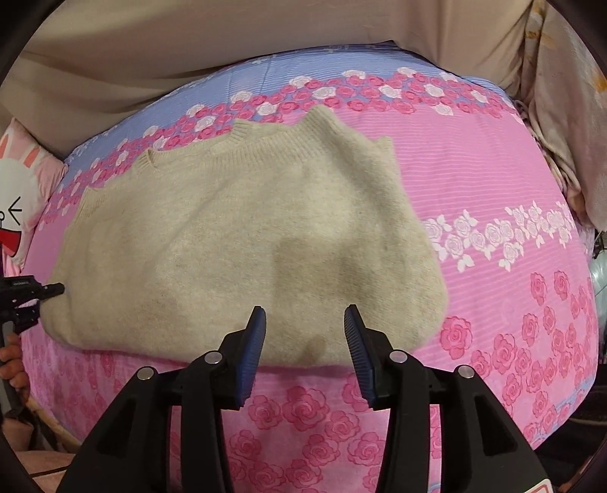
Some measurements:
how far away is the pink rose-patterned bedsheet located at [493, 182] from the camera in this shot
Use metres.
0.219

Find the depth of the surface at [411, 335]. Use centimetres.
14.7

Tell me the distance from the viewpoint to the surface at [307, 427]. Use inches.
6.4

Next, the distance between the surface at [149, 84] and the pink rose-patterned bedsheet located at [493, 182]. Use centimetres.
70.5

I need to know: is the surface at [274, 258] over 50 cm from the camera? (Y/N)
N.

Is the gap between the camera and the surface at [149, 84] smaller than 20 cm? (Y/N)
N.

